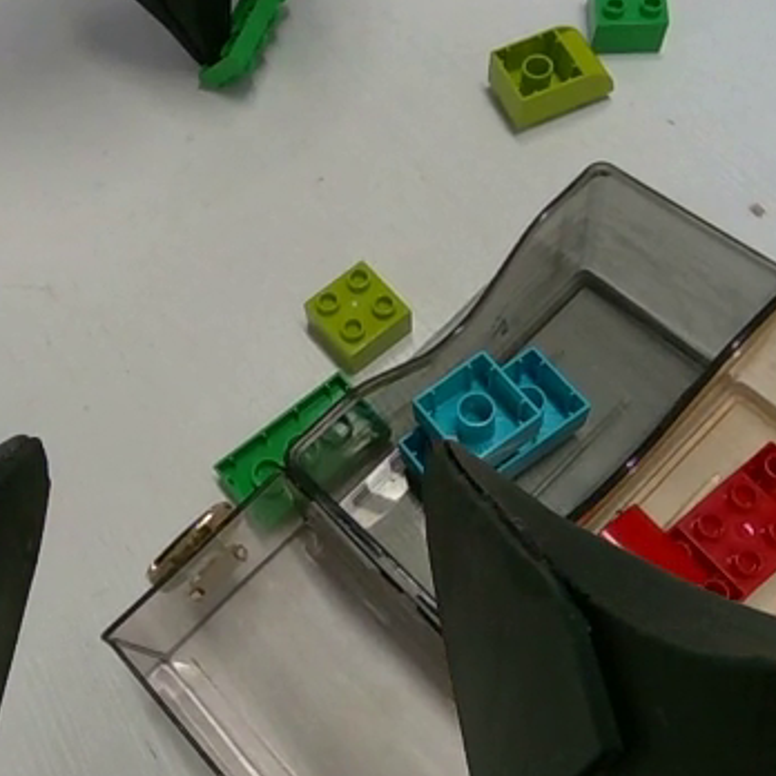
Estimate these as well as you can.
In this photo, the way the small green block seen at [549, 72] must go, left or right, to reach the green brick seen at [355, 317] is left.
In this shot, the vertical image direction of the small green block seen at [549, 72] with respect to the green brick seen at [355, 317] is up.
